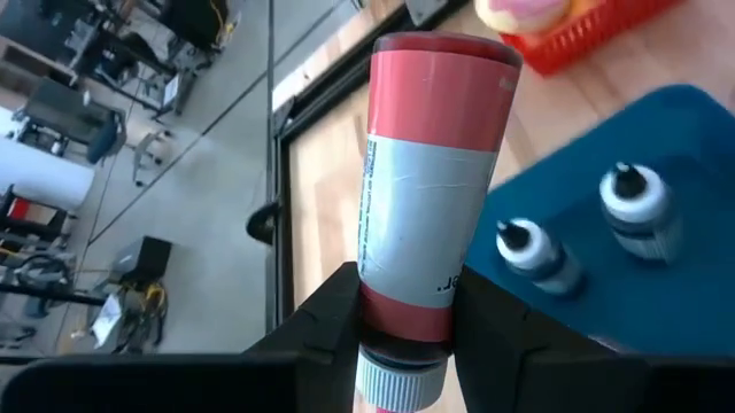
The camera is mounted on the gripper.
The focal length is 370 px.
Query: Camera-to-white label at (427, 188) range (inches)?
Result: 3.0 inches
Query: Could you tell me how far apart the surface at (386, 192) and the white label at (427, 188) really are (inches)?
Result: 0.4 inches
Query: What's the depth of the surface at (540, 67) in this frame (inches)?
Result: 13.5 inches
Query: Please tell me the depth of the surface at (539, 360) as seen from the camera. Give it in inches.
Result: 2.2 inches
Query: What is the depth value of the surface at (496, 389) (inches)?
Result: 2.8 inches
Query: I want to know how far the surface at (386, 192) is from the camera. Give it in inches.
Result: 3.1 inches
